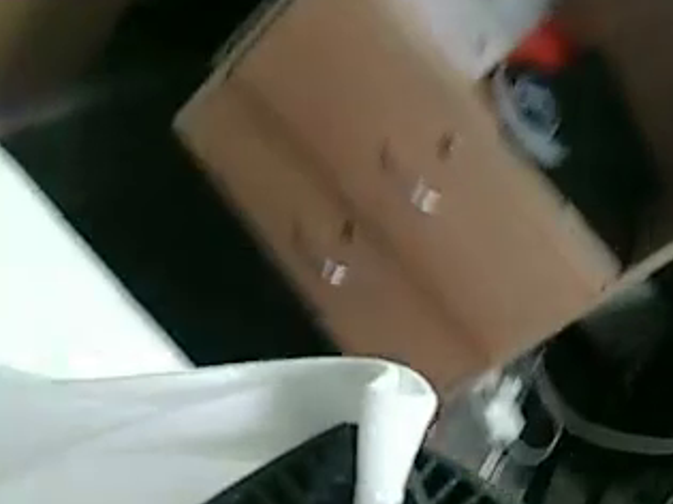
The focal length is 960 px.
Between the surface at (580, 250) and the surface at (270, 302), the distance is 0.48 meters.
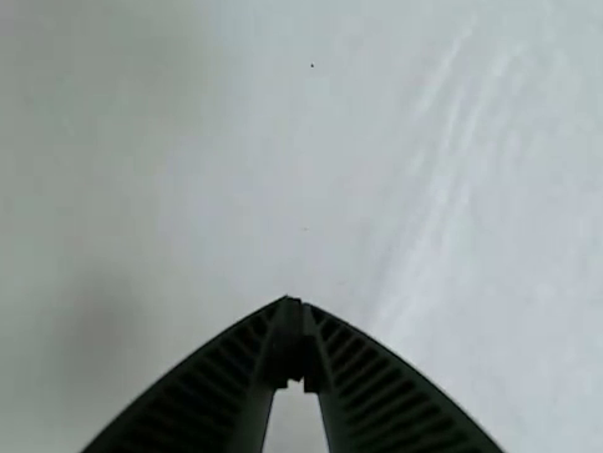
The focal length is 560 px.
Between the surface at (424, 392) and the surface at (516, 318), the distance is 0.13 meters.
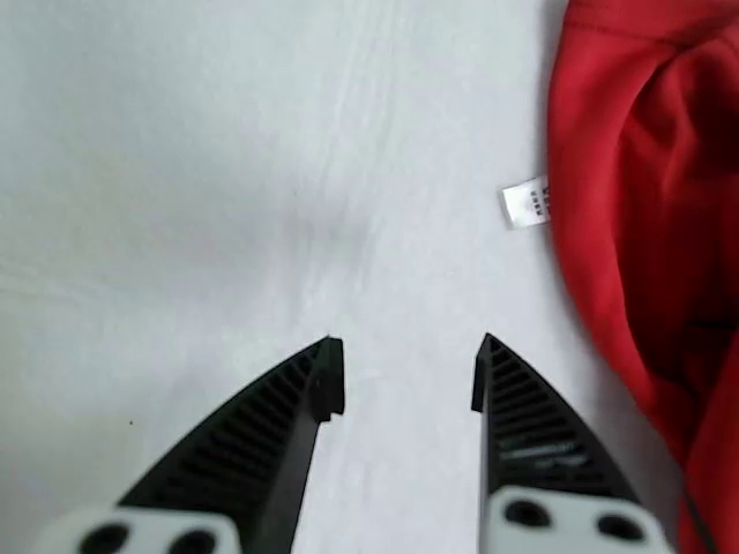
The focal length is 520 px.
Between the surface at (710, 60) and the surface at (66, 391), the distance is 0.25 meters.
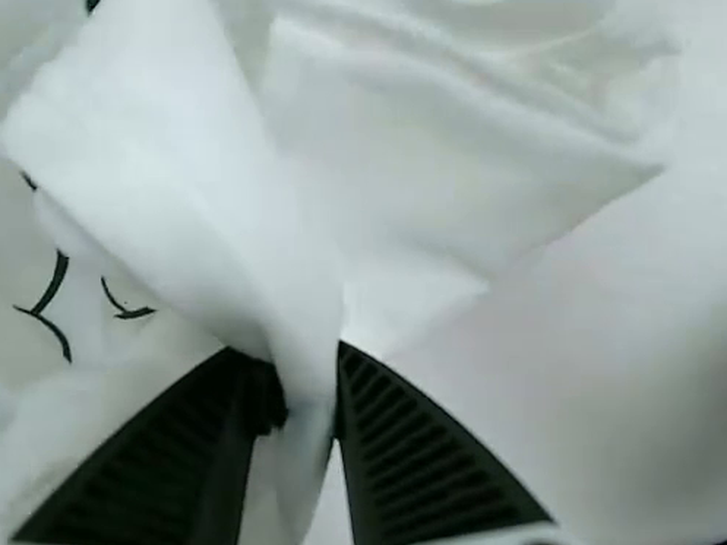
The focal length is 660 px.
Between the surface at (620, 281) and the surface at (675, 240), the distance is 0.02 meters.
